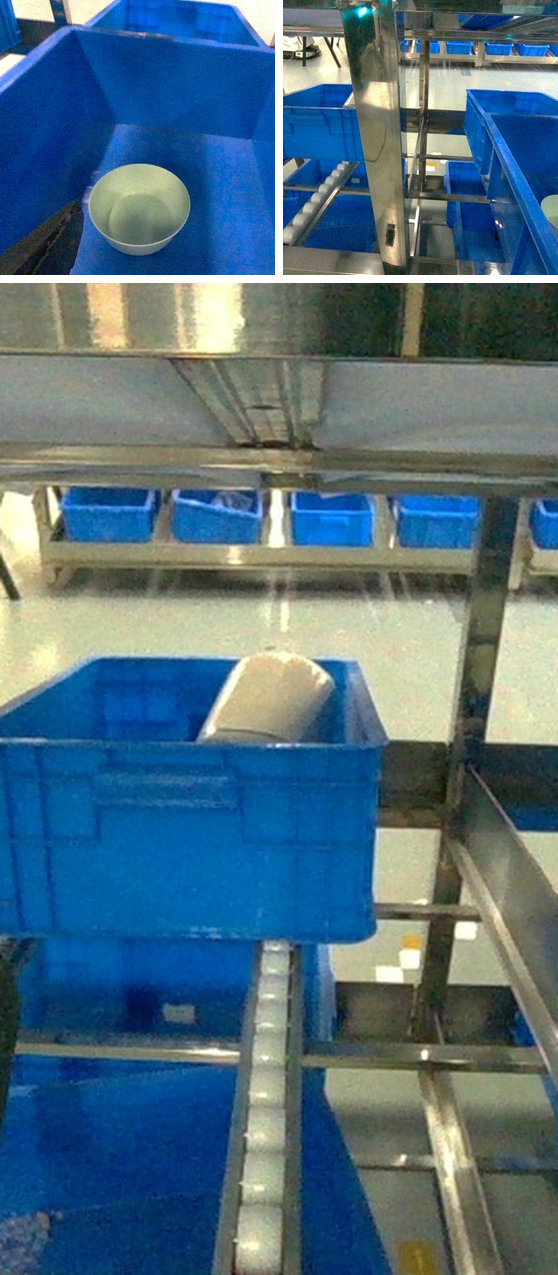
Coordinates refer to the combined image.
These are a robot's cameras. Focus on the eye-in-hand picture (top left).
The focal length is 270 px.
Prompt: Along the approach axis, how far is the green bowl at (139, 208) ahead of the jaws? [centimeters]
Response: 20.5 cm.

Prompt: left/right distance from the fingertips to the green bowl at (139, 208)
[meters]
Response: Left 0.054 m.

